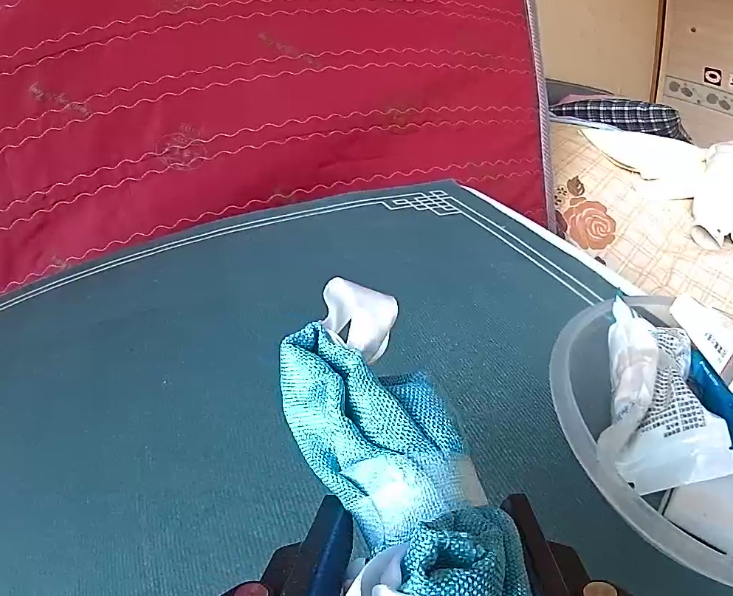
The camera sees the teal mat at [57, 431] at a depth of 23 cm.
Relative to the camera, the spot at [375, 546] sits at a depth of 9 cm.
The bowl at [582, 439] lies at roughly 17 cm from the camera.
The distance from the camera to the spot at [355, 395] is 11 cm.
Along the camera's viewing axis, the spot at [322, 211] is 49 cm out.
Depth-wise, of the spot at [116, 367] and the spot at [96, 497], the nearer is the spot at [96, 497].
